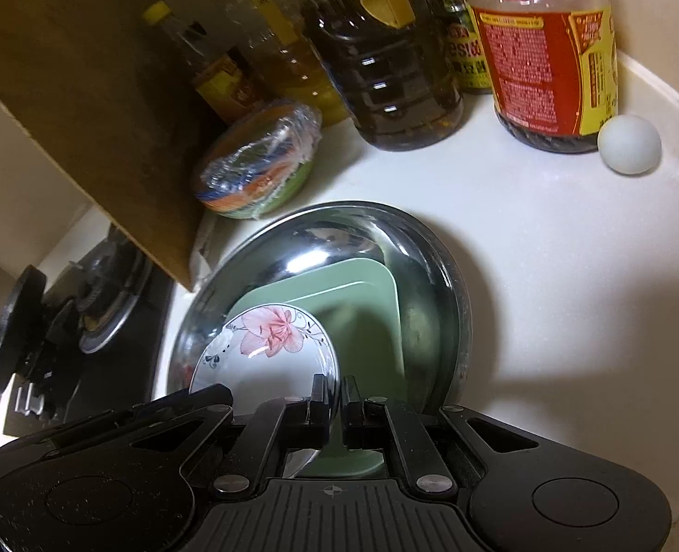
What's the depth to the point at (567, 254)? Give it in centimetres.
18.2 centimetres.
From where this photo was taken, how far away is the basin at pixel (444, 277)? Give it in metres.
0.172 metres.
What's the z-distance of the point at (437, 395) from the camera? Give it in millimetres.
149 millimetres.
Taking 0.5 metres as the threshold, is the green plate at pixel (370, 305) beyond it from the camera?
No.
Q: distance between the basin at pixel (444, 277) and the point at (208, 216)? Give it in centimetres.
28.6 centimetres.
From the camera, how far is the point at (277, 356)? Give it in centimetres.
17.2 centimetres.
